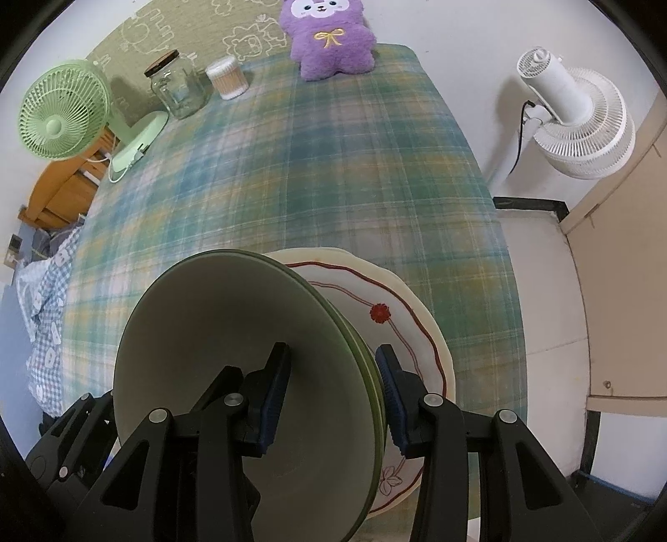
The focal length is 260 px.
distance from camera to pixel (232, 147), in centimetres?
Roughly 29.7 cm
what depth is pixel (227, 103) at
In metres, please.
Roughly 0.343 m
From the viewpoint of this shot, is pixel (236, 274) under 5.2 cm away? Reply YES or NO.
NO
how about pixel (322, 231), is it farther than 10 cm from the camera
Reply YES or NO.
YES
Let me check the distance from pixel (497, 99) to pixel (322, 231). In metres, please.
Roughly 0.650 m
